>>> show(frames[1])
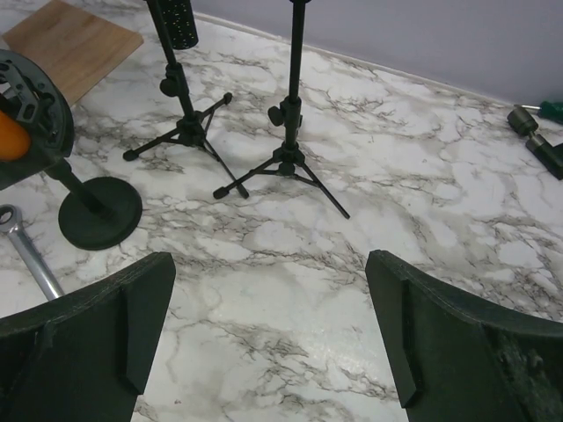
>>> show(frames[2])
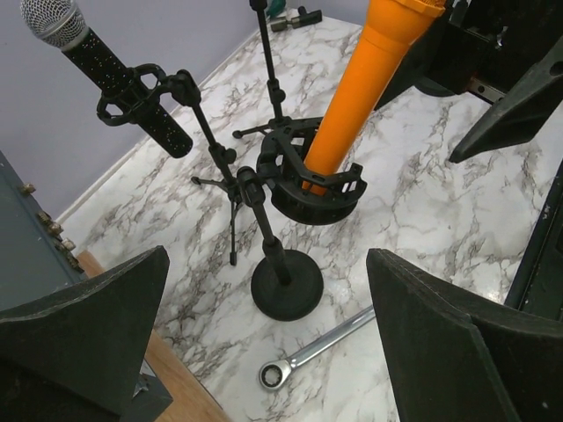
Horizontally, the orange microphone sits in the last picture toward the right.
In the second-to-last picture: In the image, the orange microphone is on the left.
